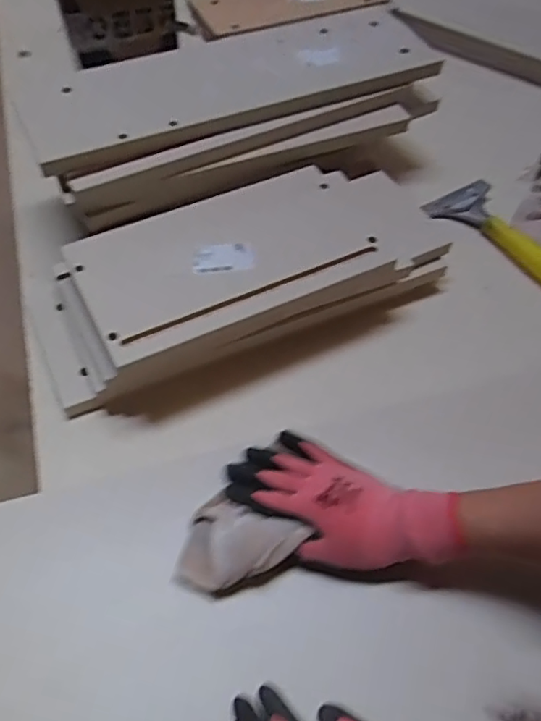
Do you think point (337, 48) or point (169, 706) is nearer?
point (169, 706)

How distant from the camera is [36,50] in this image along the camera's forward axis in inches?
39.08

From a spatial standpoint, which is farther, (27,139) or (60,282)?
(27,139)

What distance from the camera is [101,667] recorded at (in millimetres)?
453

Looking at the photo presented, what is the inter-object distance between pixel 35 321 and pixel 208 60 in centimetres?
38.3

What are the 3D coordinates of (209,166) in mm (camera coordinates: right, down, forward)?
(-68, -213, 653)

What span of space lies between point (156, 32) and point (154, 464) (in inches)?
24.55

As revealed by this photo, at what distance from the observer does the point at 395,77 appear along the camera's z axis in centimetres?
72.4

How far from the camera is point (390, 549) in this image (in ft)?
1.458

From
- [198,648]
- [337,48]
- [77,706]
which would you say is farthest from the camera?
[337,48]

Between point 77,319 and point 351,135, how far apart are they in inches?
14.96

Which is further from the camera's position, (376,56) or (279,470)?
(376,56)

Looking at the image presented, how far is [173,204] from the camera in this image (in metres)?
0.652

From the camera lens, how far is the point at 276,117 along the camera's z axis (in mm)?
676

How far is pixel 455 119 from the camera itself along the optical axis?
805 millimetres

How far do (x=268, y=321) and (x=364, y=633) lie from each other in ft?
1.002

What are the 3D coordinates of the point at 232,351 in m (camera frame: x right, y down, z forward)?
(-0.040, -0.009, 0.606)

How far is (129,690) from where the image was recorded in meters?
0.449

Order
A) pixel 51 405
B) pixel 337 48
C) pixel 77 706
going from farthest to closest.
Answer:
pixel 337 48
pixel 51 405
pixel 77 706

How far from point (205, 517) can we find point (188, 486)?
4.8 cm

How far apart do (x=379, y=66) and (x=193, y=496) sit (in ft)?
1.870

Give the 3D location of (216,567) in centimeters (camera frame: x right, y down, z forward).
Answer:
(-4.3, 16.6, 45.1)

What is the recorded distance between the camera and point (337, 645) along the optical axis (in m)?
0.492
